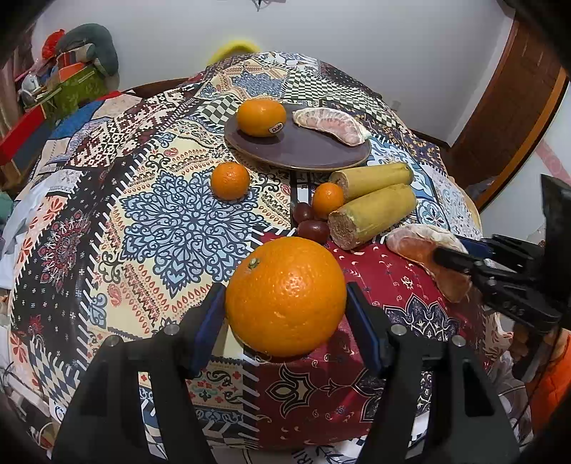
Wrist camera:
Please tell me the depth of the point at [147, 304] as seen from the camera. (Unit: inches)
Close to 4.9 inches.
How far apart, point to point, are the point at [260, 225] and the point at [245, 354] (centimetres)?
Close to 10.5 centimetres.
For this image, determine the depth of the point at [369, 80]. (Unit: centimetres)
Roughly 126.8 centimetres from the viewpoint.
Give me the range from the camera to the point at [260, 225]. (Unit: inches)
7.3 inches or so.
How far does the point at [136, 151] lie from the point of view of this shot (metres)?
Somewhere near 0.197 metres.
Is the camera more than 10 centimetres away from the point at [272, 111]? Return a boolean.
True
